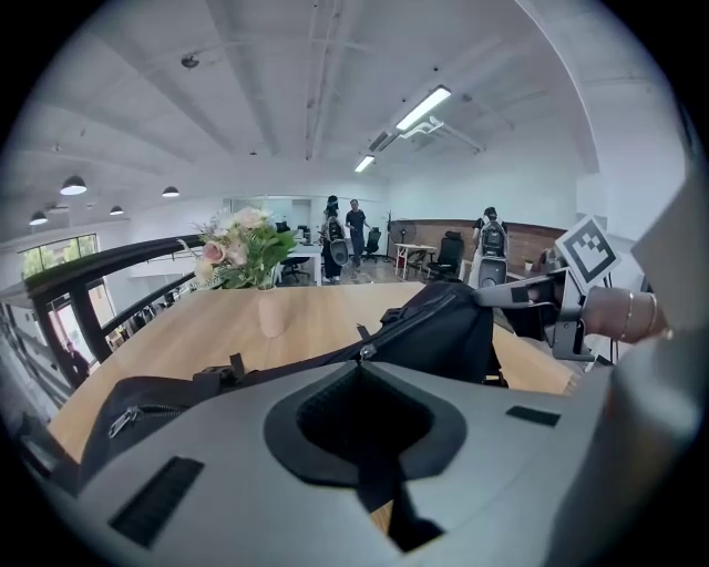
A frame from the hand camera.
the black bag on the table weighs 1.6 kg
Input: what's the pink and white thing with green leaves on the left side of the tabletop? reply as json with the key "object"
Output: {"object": "flowers in a vase"}
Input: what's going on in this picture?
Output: a fisheye view from a gripper shows a black bag and a vase of flowers on a wooden table, with a few people standing farther back in a bright office-like room.
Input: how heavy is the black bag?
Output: 1.6 kg
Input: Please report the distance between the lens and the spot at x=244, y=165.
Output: Around 398 cm.
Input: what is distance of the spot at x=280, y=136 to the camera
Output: Around 330 cm.
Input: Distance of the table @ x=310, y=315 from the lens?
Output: Around 52 cm.
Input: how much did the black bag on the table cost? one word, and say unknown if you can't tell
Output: unknown
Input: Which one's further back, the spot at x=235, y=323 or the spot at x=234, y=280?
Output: The spot at x=235, y=323.
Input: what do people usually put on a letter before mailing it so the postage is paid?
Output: a stamp
